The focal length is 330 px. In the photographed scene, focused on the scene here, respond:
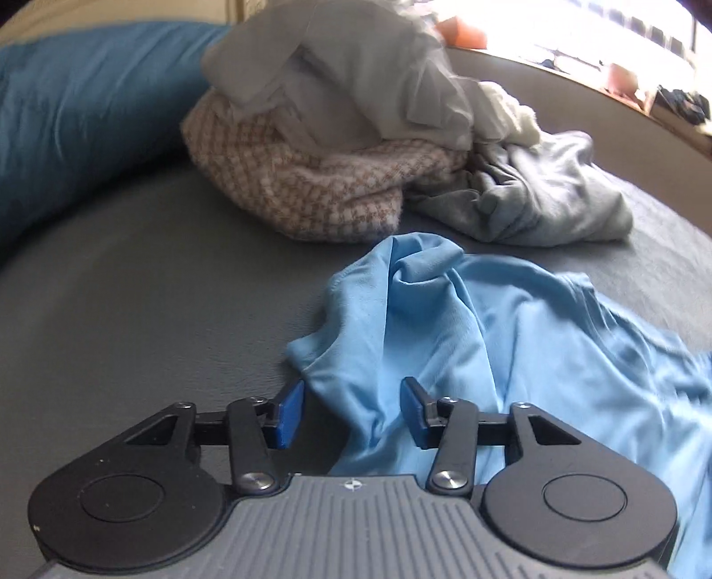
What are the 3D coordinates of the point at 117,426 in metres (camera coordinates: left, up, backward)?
(0.150, -0.077, -0.162)

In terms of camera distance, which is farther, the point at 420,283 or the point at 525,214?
the point at 525,214

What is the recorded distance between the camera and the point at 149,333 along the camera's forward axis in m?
0.214

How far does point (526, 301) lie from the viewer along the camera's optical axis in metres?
0.234

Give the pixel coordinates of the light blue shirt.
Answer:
(490, 348)

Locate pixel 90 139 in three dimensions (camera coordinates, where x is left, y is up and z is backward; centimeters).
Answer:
(36.2, 22.9, -30.4)

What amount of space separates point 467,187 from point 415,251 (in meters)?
0.171

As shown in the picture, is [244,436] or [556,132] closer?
[244,436]

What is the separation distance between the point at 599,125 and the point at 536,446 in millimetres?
1373

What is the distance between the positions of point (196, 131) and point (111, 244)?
15.5cm

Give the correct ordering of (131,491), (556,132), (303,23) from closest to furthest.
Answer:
(131,491), (303,23), (556,132)

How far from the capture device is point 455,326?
0.180 metres

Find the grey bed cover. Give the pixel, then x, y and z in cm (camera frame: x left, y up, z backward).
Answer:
[147,294], at (17.3, 1.0, -24.1)

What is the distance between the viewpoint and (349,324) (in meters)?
0.158

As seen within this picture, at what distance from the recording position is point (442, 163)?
0.981ft

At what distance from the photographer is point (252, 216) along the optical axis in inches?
12.42

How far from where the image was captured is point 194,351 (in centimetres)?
20.5

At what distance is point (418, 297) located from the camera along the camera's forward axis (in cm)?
18.9

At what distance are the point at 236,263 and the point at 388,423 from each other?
18.9 centimetres
